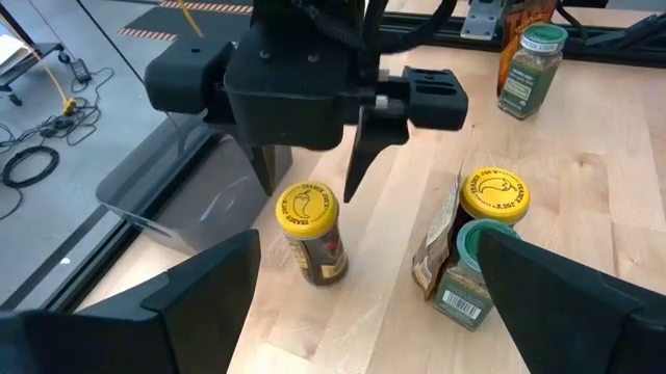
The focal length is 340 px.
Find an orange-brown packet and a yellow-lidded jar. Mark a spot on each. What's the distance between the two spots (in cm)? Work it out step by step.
Orange-brown packet: pixel (437, 244), depth ≈ 25.7 cm
Yellow-lidded jar: pixel (494, 197), depth ≈ 24.7 cm
Gap across the image ≈ 5.3 cm
Depth gap = 25.7 - 24.7 = 1.0 cm
Straight-line distance = √(gap across the image² + depth gap²) = √(5.3² + 1.0²) = 5.4 cm
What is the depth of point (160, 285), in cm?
6.7
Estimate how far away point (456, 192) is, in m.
0.256
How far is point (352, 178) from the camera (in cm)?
23.4
